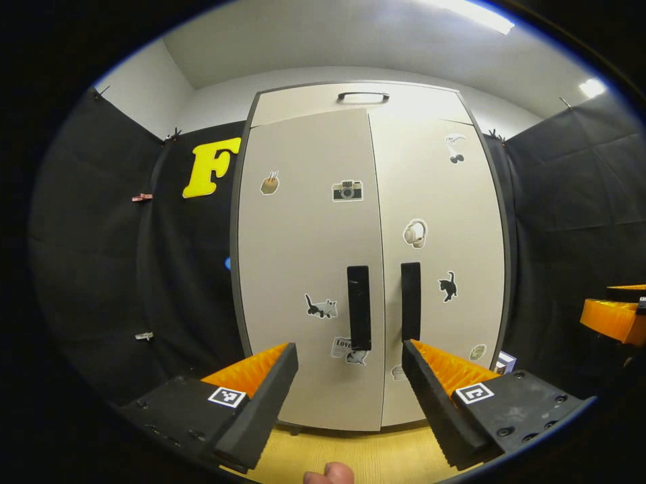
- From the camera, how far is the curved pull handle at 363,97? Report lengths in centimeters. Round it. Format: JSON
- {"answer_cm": 40}
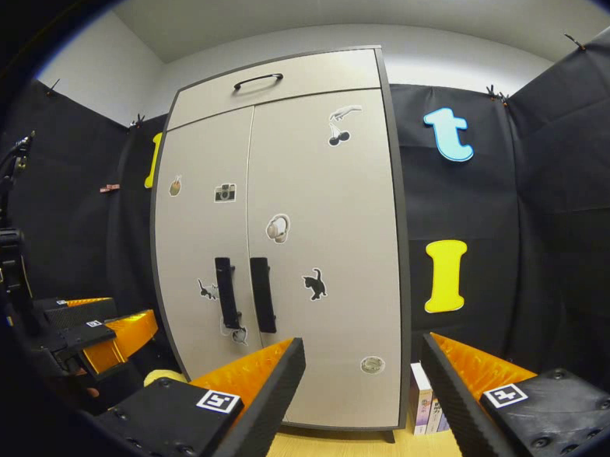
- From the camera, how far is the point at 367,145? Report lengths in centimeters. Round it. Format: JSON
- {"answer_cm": 38}
